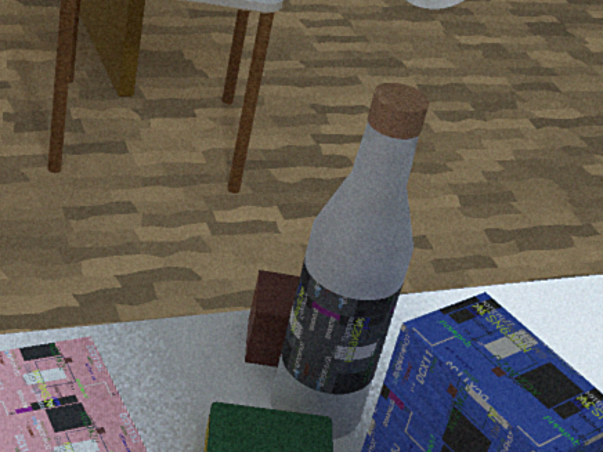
What depth would a depth sensor at the camera report for the surface at x=114, y=329? Use centimeters.

78.1 cm

Judge whether the bottle at x=353, y=271 lies more than 27 cm away from the camera.

yes

what depth is the box at x=43, y=447 at
Use centimeters.

63.2 cm

closer to camera: the surface at x=360, y=282 or the surface at x=152, y=198?

the surface at x=360, y=282

Compute the norm of the vector from the box at x=43, y=447 to the bottle at x=353, y=271. Use centimeters.

19.2 cm

